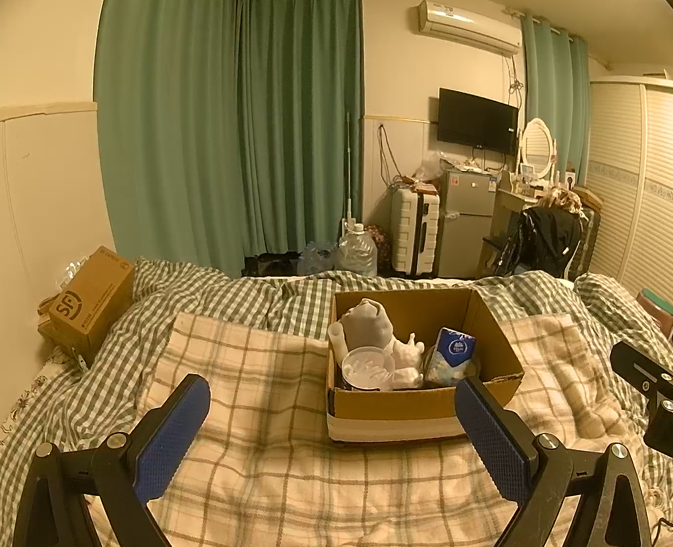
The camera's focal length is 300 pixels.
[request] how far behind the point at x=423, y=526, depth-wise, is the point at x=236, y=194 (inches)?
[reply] Around 71.7 inches, I think.
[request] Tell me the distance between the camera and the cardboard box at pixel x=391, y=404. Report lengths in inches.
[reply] 10.4 inches.
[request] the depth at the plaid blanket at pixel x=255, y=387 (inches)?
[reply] Somewhere near 15.1 inches.
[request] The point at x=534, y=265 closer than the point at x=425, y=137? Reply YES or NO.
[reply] YES
